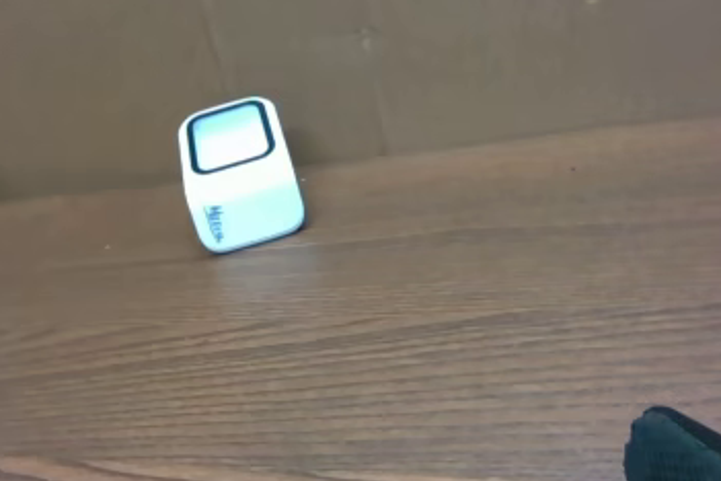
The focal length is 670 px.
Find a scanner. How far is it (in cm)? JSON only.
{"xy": [239, 175], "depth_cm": 53.4}
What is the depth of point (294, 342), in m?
0.424
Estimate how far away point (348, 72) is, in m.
0.630
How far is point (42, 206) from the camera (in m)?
0.768
